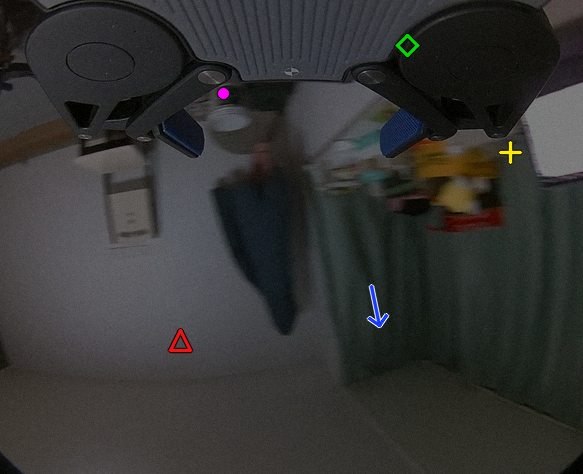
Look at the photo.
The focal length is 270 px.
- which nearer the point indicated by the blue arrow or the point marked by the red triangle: The point indicated by the blue arrow
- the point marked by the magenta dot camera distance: 148cm
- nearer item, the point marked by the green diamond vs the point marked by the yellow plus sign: The point marked by the green diamond
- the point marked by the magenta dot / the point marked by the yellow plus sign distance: 153cm
